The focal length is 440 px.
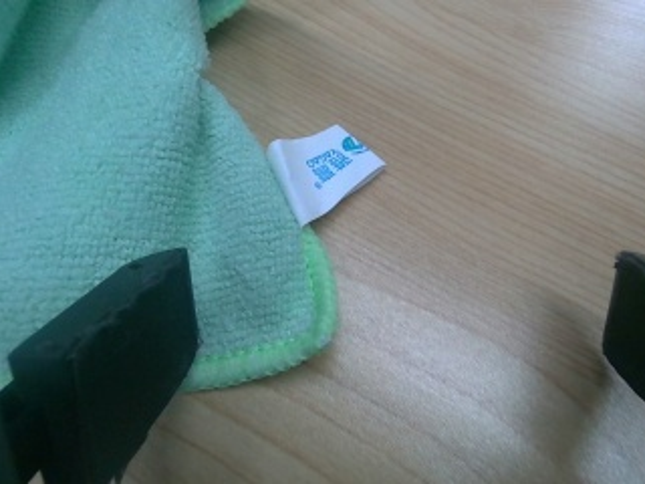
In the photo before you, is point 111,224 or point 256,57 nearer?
point 111,224

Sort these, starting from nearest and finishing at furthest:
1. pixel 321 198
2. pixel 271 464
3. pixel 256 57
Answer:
pixel 271 464
pixel 321 198
pixel 256 57

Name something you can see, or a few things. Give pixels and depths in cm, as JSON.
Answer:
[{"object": "white label", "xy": [329, 170], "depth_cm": 11.6}]

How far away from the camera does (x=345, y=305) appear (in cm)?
10.2

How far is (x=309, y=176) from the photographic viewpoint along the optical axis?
4.44 inches

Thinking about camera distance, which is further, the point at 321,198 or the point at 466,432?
the point at 321,198

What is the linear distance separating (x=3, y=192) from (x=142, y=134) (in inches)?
1.27

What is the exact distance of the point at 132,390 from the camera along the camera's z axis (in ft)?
0.222

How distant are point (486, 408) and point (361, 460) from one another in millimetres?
29

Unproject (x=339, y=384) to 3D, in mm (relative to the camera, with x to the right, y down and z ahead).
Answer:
(4, 31, 95)

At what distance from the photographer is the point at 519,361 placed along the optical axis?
0.095 meters

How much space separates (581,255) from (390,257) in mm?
49

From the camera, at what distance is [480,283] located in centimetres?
10.3

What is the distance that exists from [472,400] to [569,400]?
21 millimetres

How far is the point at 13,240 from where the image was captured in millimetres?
91

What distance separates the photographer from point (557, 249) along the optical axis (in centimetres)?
10.6

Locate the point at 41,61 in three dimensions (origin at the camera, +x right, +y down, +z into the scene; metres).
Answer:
(-0.068, -0.044, 0.111)

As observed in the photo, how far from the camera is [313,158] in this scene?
117mm
